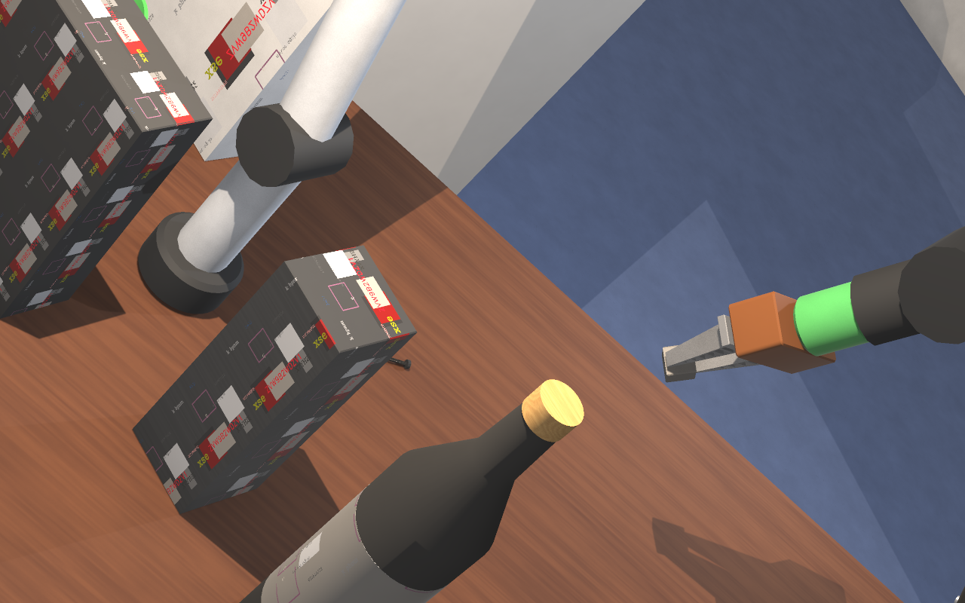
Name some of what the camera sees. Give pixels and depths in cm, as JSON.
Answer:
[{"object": "box", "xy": [273, 376], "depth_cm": 110.2}]

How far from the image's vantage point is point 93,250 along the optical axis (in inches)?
46.36

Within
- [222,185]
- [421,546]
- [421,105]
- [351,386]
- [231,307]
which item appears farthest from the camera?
[421,105]

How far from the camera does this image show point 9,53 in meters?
1.12

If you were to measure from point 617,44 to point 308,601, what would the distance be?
2.42 metres

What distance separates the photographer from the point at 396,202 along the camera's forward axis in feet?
4.94

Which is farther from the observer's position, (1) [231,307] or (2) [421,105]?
(2) [421,105]

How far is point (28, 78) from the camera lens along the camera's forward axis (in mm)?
1114

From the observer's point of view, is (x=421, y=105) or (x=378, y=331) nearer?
(x=378, y=331)

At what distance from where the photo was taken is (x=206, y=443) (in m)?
1.15

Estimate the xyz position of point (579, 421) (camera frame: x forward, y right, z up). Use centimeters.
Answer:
(98.9, 5.3, -6.6)

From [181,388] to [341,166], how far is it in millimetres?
188

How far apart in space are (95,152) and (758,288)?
2.22 metres

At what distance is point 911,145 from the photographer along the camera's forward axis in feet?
12.82

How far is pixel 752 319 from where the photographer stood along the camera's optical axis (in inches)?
47.73

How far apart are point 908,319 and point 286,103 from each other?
427 mm

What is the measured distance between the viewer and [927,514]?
3103 mm

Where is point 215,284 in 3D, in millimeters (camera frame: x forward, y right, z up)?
(1272, -188, 12)
